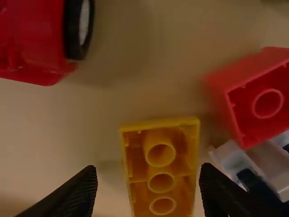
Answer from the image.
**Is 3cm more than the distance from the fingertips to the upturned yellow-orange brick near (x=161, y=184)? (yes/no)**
Yes

